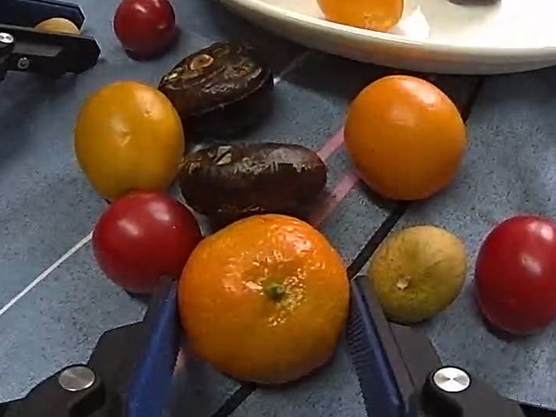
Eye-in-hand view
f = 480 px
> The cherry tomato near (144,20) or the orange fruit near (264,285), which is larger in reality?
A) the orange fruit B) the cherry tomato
A) the orange fruit
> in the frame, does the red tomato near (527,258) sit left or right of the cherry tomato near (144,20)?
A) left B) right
B) right
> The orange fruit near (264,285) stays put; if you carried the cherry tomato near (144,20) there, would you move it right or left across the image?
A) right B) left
A) right
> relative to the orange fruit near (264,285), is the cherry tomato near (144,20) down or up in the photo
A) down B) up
B) up
